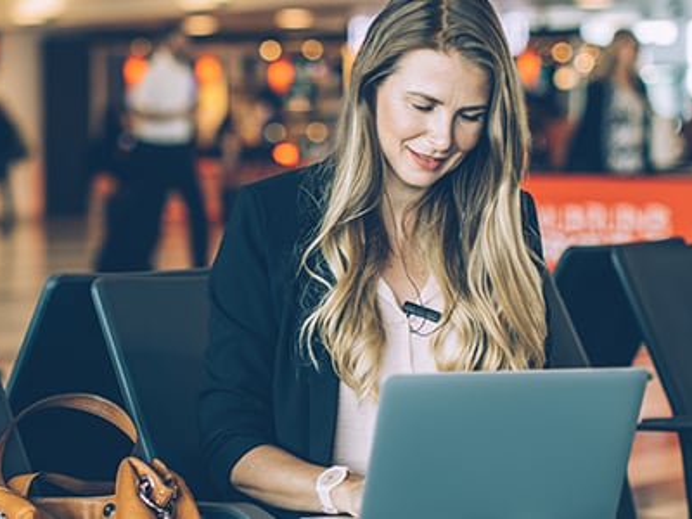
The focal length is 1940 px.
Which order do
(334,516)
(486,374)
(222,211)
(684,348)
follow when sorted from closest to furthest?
(486,374) → (334,516) → (684,348) → (222,211)

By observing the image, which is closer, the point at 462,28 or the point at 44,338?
the point at 462,28

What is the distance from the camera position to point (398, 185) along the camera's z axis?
2.77 metres

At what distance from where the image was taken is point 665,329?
151 inches

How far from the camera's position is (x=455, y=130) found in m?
2.63

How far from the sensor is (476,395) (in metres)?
2.08

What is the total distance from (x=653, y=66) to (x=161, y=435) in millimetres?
15306

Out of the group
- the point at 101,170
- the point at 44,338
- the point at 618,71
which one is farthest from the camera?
the point at 101,170

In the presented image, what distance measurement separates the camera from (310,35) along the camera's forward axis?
24.7 meters

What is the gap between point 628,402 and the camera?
7.19 ft

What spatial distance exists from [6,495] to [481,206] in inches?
31.2

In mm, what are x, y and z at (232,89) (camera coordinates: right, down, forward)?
(-1518, -2286, 26035)

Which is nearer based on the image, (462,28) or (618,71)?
(462,28)

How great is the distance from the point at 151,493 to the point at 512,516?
49 cm

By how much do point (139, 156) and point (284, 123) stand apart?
14.0 m

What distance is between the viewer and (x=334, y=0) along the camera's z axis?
20368 millimetres

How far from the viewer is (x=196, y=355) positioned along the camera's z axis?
3316 millimetres

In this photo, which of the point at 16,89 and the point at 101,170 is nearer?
the point at 101,170

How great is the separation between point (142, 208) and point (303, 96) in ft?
47.9

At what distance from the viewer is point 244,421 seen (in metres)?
2.69

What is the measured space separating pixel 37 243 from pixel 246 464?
1618 centimetres

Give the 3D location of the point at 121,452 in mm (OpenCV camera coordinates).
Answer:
(-390, 336, 3372)

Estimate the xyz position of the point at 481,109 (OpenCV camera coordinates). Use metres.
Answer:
(0.18, -0.20, 2.65)
